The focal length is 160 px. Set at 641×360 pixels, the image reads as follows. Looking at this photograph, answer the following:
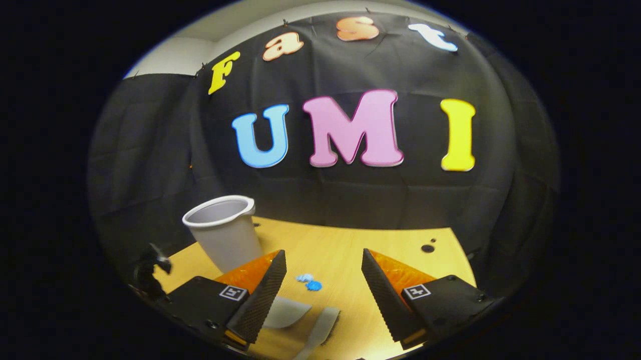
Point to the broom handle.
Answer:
(321, 327)

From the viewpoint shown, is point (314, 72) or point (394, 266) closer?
point (394, 266)

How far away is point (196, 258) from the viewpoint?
1.406ft

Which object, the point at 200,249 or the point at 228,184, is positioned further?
the point at 228,184

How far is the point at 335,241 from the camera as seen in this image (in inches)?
22.39

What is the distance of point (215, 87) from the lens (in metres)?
0.639

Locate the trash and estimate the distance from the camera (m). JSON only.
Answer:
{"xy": [312, 284], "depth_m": 0.340}

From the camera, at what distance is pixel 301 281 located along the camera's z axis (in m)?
0.372

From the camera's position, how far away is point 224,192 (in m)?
0.855

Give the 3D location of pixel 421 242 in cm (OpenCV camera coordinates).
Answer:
(37.0, 24.5, 47.1)

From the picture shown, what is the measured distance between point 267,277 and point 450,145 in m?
0.643

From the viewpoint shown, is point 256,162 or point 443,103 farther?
point 256,162

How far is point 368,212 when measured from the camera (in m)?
0.604

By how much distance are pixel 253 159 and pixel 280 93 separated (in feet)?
1.207

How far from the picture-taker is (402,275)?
0.280 feet

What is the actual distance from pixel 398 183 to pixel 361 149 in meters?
0.193

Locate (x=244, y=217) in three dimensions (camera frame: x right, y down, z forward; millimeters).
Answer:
(-198, 97, 369)

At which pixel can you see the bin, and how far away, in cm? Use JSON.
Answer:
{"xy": [226, 235], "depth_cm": 31.9}

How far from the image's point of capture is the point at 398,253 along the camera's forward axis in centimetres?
43.9

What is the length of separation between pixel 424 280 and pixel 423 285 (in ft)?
0.041
